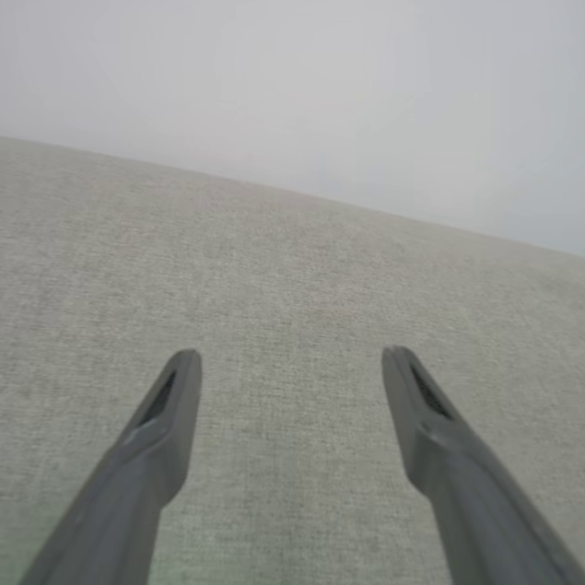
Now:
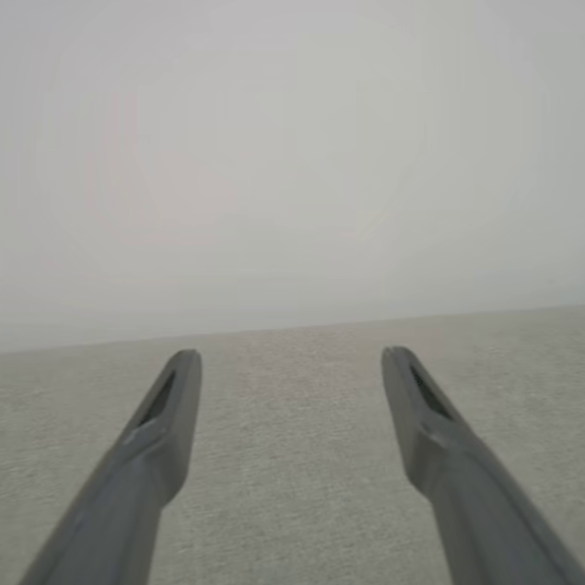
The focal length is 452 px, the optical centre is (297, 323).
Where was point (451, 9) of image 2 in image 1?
out of view
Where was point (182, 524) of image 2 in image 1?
[282, 308]
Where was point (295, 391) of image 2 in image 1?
[390, 248]
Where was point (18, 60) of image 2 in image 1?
out of view
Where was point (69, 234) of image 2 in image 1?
[192, 60]
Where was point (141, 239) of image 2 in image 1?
[258, 84]
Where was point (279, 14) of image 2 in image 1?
out of view
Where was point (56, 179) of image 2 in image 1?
out of view
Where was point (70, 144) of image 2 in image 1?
out of view
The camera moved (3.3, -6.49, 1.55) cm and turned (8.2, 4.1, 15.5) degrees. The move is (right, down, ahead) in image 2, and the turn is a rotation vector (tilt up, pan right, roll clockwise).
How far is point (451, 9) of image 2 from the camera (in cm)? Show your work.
Same point in image 1: out of view, so can't triangulate
Depth by eye ≈ 45.5 cm
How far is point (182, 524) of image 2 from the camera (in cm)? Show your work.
Same point in image 1: (282, 308)
Lens distortion: small
Corrected for the turn = (282, 308) rotated by (-8.2, -4.1, -15.5) degrees = (255, 381)
Disparity in y = 381 − 524 = -143 px
Pixels from centre = 381 − 323 = 58 px
Depth = (focal length × move down − pixels from centre × move ahead) / disparity = (452 × (-6.49) − 58 × 1.55) / (-143) = (-2933.48 − 89.9) / (-143) = -3023.38 / (-143) = 21.1 cm
